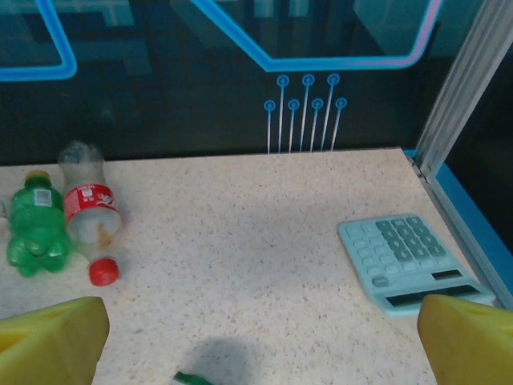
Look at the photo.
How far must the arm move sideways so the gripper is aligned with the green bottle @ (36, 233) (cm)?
I'd say 24.8 centimetres to the left.
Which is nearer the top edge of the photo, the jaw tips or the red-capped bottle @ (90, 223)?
The red-capped bottle @ (90, 223) is closer to the top edge than the jaw tips.
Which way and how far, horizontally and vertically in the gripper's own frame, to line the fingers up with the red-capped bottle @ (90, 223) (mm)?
You'd move 195 millimetres to the left and 115 millimetres down.
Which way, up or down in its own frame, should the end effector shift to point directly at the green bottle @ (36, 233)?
To aim directly at the green bottle @ (36, 233), the end effector must shift, in its own frame, down.
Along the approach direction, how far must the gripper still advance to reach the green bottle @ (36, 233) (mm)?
Approximately 222 millimetres.
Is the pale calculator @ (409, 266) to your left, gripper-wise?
No
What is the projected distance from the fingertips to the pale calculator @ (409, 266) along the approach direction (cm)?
The pale calculator @ (409, 266) is 21.0 centimetres ahead.
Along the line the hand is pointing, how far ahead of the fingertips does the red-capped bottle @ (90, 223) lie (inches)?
Around 9.4 inches to go.
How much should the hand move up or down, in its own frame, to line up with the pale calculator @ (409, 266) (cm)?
The TCP, moving up or down in the gripper frame to center on the pale calculator @ (409, 266), needs to go 15.3 centimetres down.
